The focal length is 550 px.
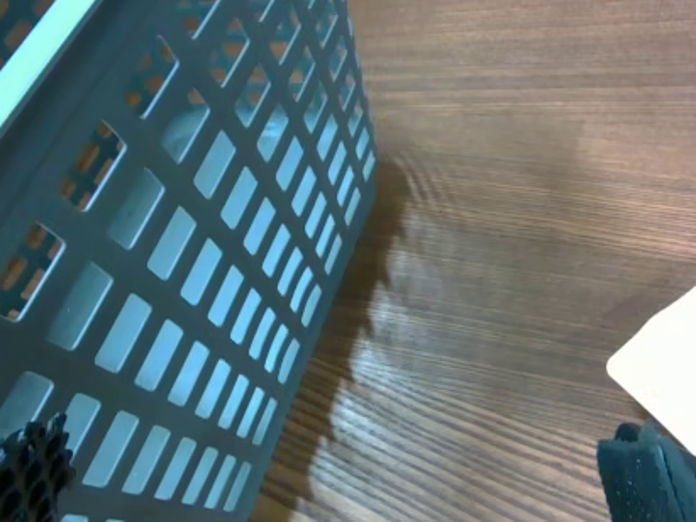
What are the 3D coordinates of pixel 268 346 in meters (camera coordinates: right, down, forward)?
(-0.043, 0.046, 0.294)

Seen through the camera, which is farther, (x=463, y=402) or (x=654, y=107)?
(x=654, y=107)

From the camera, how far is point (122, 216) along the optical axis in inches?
7.24

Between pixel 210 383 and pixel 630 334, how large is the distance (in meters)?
0.237

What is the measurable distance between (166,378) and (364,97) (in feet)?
0.710

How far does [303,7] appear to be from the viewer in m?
0.253

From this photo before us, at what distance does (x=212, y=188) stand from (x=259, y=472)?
18.2 centimetres

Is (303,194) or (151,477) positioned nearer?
(151,477)

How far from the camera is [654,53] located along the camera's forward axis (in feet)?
1.347

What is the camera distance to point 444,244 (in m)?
0.387

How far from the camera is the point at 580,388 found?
31.3 centimetres

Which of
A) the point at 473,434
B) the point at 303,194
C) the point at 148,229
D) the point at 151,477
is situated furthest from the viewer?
the point at 473,434

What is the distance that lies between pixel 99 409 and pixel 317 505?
18.4cm

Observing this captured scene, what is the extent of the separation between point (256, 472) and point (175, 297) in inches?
6.10

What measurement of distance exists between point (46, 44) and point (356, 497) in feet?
0.925

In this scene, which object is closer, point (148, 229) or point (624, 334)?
point (148, 229)

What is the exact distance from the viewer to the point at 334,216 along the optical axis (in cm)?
33.9

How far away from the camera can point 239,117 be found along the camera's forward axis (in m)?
0.225

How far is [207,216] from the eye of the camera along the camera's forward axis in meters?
0.217

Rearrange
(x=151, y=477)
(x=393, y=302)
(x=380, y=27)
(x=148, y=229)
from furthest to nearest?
(x=380, y=27), (x=393, y=302), (x=151, y=477), (x=148, y=229)

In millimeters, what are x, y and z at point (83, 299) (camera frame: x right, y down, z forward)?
(-85, 12, 175)

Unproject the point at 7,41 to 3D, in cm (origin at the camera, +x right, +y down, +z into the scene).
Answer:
(-24.0, -15.5, 37.8)

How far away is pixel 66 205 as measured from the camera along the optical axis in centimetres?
15.2
